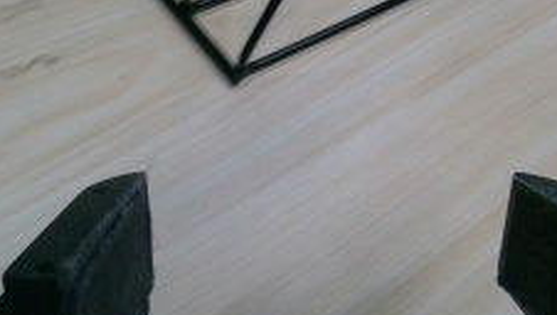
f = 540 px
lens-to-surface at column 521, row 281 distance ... 3.6 in
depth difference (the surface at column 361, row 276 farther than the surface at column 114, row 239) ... 2.8 in
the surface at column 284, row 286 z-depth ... 5.7 in
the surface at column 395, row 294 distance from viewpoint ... 5.8 in
